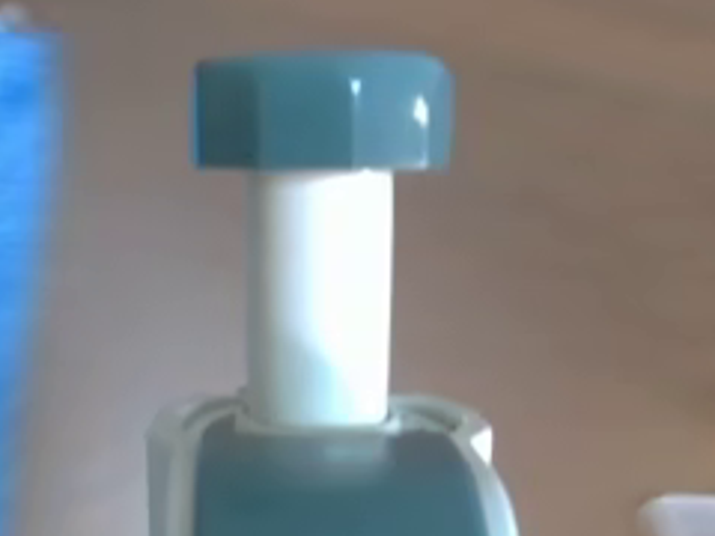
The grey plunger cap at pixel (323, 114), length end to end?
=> 19 millimeters
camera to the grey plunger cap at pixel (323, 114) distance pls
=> 69 millimeters
